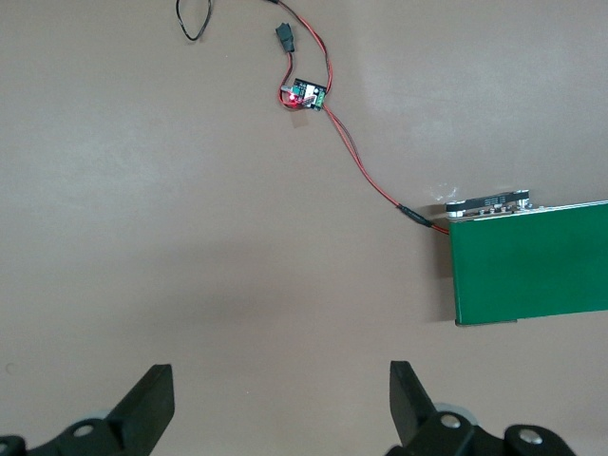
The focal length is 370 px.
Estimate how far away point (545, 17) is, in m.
0.51
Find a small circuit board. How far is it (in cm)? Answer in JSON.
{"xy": [307, 94], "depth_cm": 53.9}
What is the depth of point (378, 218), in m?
0.57
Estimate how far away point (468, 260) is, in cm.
50.7
